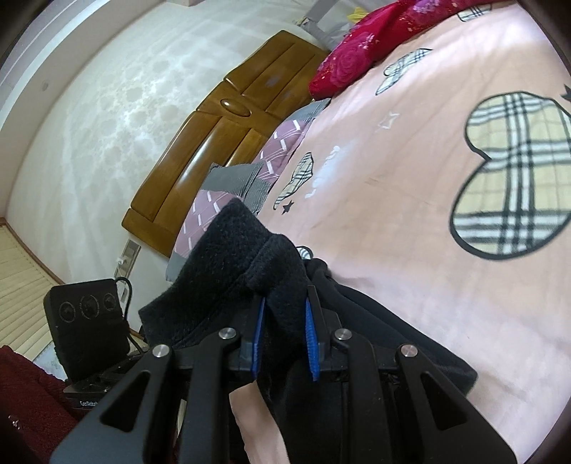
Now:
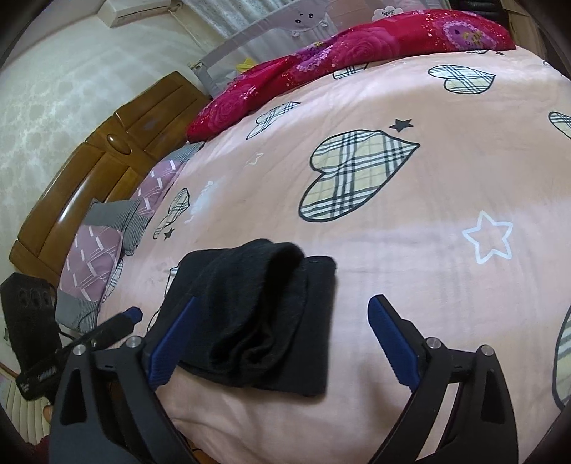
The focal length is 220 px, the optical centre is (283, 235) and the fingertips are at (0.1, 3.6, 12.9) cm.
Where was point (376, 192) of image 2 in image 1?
[566, 224]
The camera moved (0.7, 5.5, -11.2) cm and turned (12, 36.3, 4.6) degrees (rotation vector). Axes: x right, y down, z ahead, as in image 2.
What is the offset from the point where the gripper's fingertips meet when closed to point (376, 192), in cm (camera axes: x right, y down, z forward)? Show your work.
Match in image 1: (566, 224)
Lens distortion: too large to triangulate
Depth by eye ≈ 26.1 cm
Right of the camera ≈ 12.0 cm
Down from the camera ≈ -5.5 cm
Offset = (right, down, depth) − fingertips = (12.0, -5.5, 26.1) − (0.1, 3.6, 12.9) = (11.9, -9.1, 13.2) cm
If I closed now, would that point be between the fingertips? no
